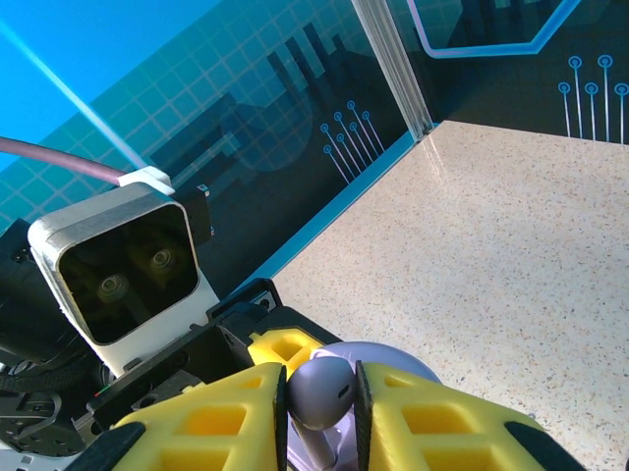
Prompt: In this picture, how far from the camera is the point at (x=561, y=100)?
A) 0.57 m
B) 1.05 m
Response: A

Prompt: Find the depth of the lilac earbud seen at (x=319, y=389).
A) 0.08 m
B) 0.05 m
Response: A

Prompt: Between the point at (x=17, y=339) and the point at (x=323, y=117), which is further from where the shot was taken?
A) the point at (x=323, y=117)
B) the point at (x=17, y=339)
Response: A

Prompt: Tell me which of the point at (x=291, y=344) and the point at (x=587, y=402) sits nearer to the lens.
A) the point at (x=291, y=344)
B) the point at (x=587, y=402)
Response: A

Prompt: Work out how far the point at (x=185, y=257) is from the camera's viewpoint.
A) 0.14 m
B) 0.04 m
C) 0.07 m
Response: A

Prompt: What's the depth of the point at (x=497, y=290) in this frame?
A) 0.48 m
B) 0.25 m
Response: A

